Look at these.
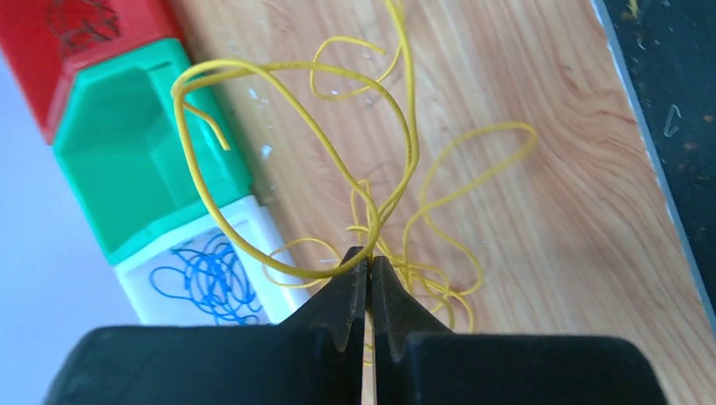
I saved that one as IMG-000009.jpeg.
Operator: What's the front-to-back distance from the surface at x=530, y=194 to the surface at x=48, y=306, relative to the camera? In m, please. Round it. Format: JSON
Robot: {"answer_m": 0.39}
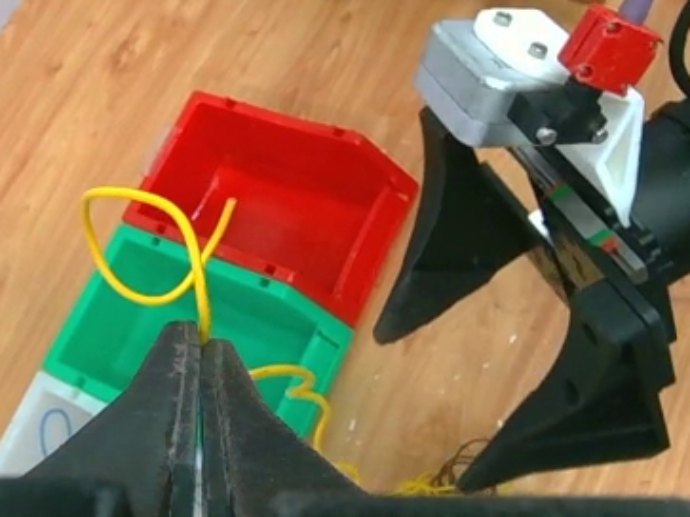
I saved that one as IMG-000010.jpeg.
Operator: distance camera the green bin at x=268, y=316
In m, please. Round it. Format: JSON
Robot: {"answer_m": 0.60}
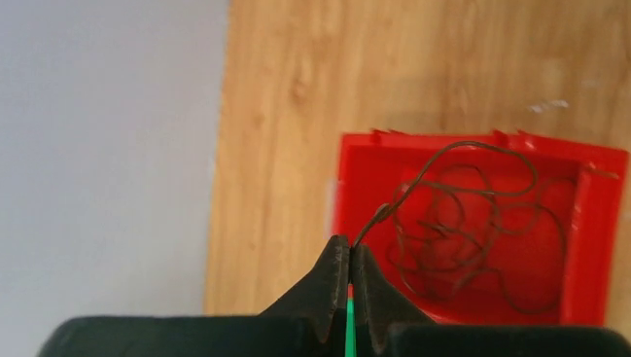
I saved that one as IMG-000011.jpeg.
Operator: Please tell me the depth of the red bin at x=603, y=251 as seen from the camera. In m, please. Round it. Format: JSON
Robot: {"answer_m": 0.23}
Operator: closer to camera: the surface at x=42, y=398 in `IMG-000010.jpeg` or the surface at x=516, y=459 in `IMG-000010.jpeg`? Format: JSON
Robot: {"answer": "surface at x=516, y=459 in `IMG-000010.jpeg`"}
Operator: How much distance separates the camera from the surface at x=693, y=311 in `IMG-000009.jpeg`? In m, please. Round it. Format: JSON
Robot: {"answer_m": 0.16}
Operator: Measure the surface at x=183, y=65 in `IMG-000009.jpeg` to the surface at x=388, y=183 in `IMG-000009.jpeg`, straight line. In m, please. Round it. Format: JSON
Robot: {"answer_m": 0.17}
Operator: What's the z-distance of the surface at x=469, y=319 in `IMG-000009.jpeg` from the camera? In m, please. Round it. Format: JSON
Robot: {"answer_m": 0.24}
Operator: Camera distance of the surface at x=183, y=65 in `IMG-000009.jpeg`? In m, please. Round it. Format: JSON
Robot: {"answer_m": 0.29}
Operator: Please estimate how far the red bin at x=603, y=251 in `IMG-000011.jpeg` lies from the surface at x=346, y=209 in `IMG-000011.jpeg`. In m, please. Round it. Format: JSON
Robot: {"answer_m": 0.17}
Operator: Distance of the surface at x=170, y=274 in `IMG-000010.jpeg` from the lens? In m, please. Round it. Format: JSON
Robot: {"answer_m": 0.61}
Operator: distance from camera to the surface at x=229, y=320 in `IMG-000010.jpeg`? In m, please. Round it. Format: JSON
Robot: {"answer_m": 0.63}
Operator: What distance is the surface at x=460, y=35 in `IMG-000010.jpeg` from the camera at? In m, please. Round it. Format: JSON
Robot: {"answer_m": 0.26}
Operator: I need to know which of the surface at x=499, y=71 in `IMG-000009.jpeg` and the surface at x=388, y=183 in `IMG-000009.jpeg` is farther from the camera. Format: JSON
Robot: {"answer": "surface at x=388, y=183 in `IMG-000009.jpeg`"}
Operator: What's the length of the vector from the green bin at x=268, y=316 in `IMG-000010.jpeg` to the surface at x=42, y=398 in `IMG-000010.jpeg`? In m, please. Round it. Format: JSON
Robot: {"answer_m": 0.17}
